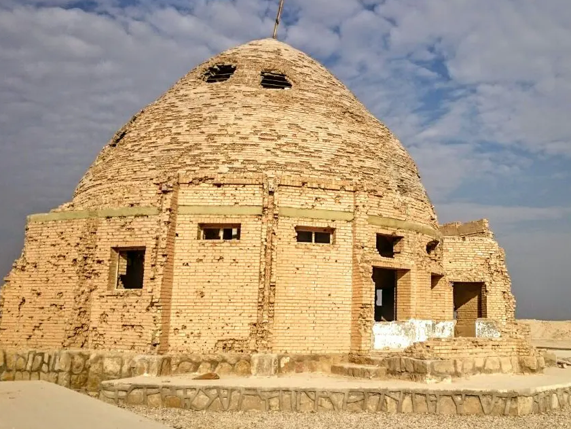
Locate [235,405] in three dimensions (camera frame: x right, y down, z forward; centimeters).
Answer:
(-88, 340, 945)

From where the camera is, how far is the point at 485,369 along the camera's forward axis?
11.8m

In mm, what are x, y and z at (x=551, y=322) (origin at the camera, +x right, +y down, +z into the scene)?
(19817, 8032, 39779)

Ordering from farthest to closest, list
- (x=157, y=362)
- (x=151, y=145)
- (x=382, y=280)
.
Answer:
(x=382, y=280) > (x=151, y=145) > (x=157, y=362)

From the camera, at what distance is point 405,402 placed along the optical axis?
9488 mm

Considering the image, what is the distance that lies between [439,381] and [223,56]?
1201cm

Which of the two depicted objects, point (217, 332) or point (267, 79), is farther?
point (267, 79)

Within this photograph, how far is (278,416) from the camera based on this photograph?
8942 millimetres

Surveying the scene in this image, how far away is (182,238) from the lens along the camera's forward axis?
1228 cm

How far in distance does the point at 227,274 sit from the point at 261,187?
85.8 inches

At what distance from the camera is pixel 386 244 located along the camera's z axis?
16.3 meters

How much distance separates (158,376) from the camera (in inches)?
437

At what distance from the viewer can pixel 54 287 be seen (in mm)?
13088

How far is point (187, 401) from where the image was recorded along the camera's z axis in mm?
9490

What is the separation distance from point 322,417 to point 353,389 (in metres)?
0.91

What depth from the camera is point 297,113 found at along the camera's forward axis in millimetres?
15083

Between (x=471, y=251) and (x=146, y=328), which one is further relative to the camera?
(x=471, y=251)

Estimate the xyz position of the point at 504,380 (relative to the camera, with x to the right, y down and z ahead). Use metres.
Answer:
(4.52, 3.41, 11.00)

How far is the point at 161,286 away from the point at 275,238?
2.76 metres

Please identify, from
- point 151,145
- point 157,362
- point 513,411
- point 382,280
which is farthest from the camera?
point 382,280

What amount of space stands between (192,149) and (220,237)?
2731 mm

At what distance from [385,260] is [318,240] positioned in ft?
5.61

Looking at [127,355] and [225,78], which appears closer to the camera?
[127,355]
